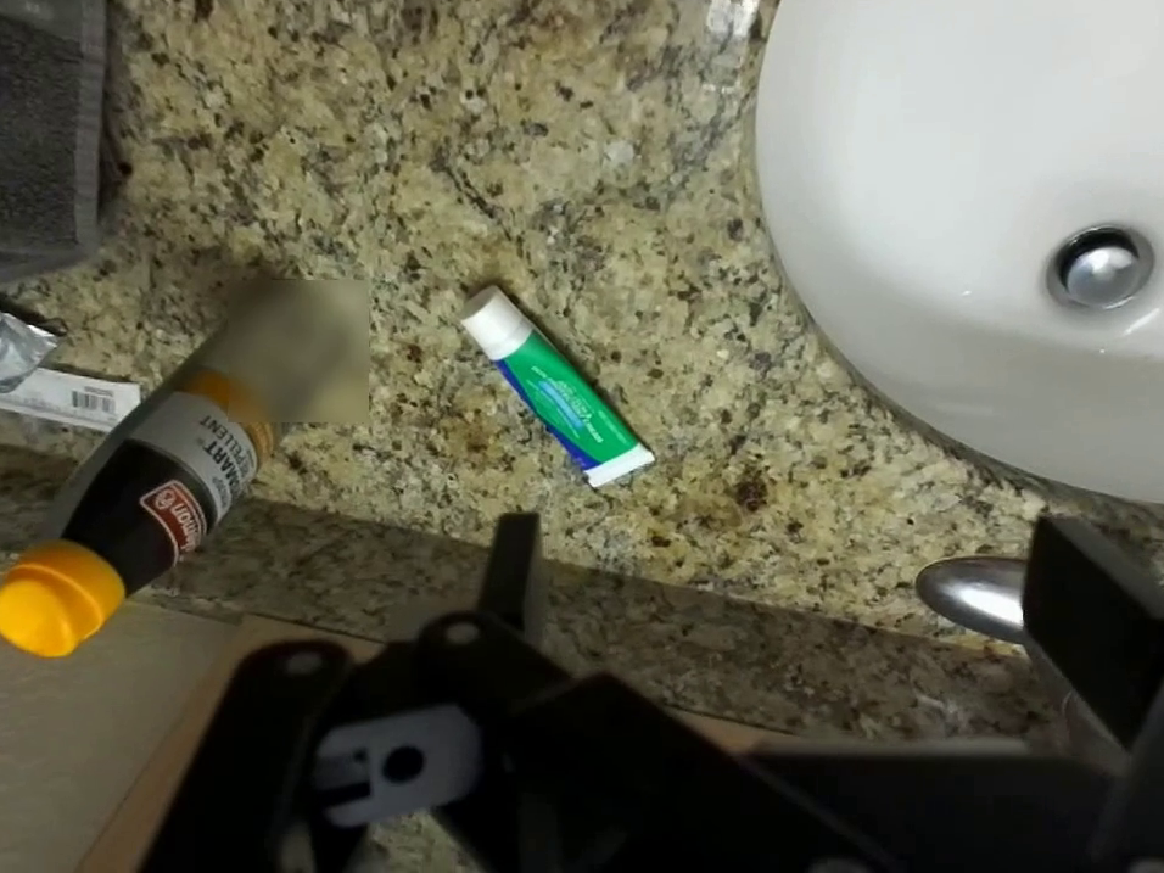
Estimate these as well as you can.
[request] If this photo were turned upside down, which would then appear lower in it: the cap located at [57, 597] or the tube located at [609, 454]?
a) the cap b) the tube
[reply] b)
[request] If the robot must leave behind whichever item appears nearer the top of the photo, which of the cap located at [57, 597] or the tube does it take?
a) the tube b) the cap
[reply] b)
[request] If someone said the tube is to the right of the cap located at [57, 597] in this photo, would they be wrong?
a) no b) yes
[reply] a)
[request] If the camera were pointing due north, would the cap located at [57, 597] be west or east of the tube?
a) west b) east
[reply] a)
